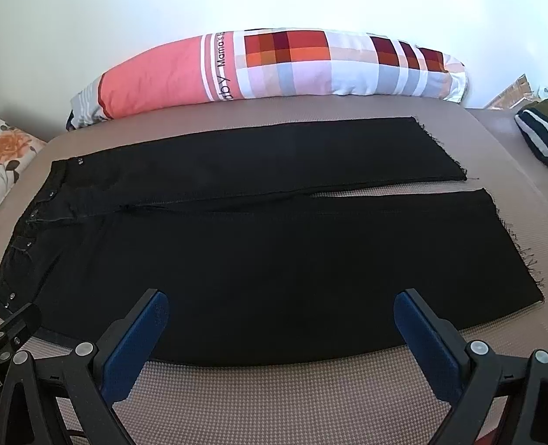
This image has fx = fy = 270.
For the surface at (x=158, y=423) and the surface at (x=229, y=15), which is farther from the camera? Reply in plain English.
the surface at (x=229, y=15)

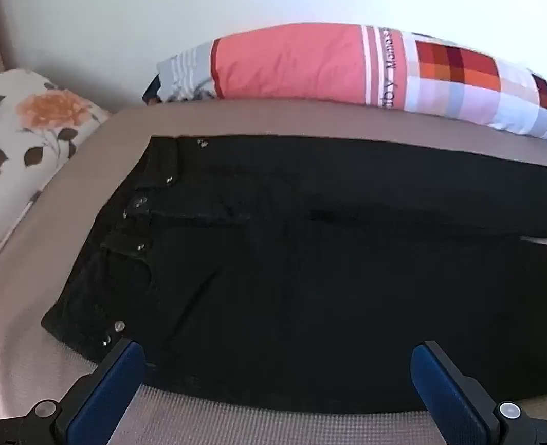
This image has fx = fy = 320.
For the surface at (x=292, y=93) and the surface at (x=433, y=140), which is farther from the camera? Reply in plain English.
the surface at (x=292, y=93)

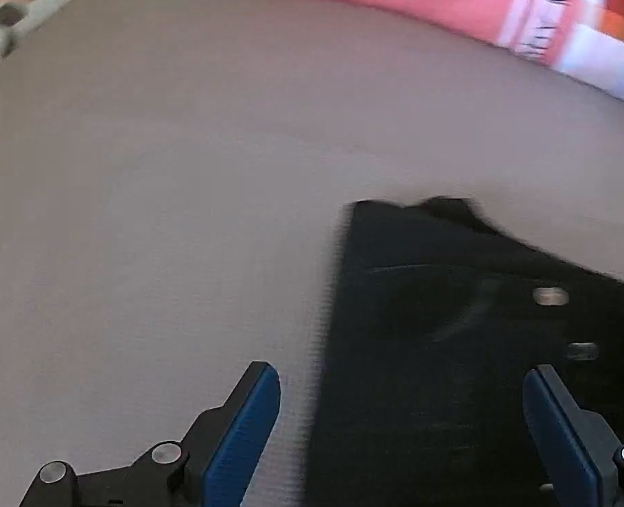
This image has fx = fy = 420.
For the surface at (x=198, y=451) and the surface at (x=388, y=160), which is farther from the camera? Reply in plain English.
the surface at (x=388, y=160)

